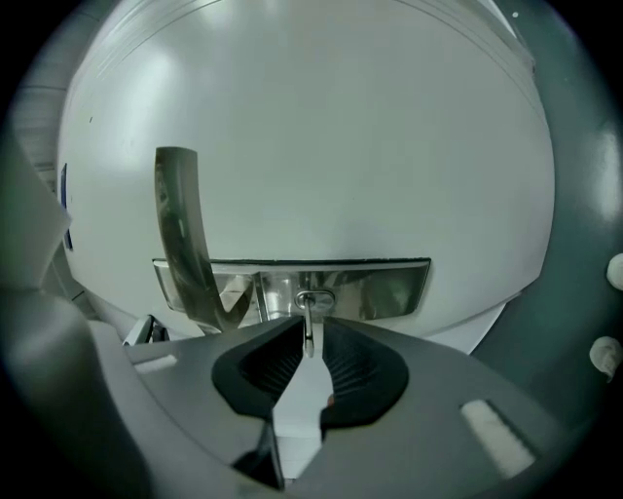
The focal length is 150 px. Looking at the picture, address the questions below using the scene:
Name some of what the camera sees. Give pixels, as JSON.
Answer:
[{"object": "small metal key", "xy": [309, 328]}, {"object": "steel lock plate", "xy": [379, 287]}, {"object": "curved lever handle", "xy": [181, 235]}]

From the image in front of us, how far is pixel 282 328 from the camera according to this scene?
82 millimetres
